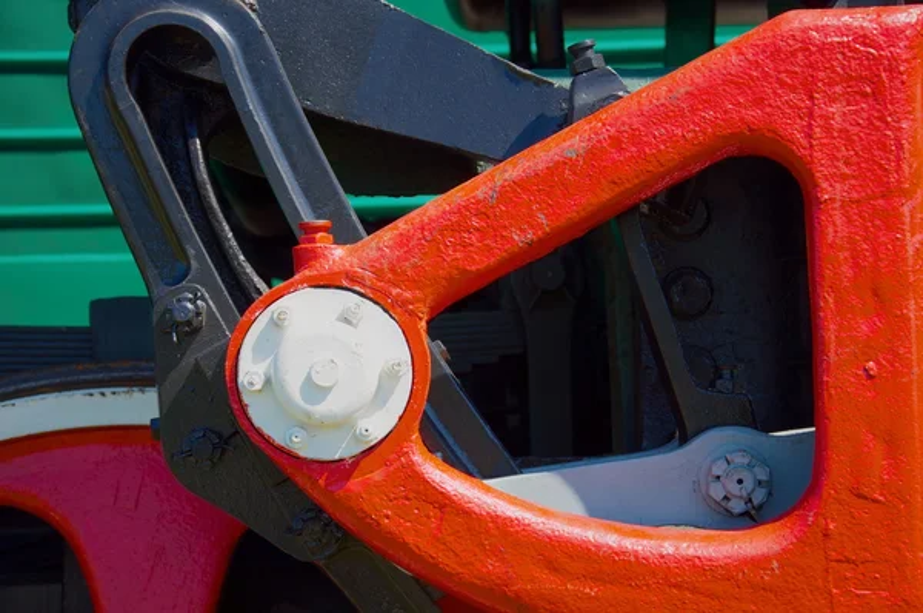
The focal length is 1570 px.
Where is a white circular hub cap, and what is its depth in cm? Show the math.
Position in the image: (325, 373)
Opposite edges: (240, 347), (406, 399)
Size in the image = √((406 - 240)² + (399 - 347)²) = 174 px
Actual size ≈ 19.6 cm
Distance from the camera = focal length · actual size / size in the image = 1570 · 19.6 / 174 = 176.9 cm
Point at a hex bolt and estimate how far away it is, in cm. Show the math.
Position in the image: (739, 484)
Opposite edges: (708, 475), (769, 493)
Size in the image = √((769 - 708)² + (493 - 475)²) = 64 px
Actual size ≈ 7.7 cm
Distance from the camera = focal length · actual size / size in the image = 1570 · 7.7 / 64 = 188.9 cm
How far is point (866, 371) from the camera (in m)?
1.77
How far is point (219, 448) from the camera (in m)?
1.92
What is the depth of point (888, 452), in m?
1.77
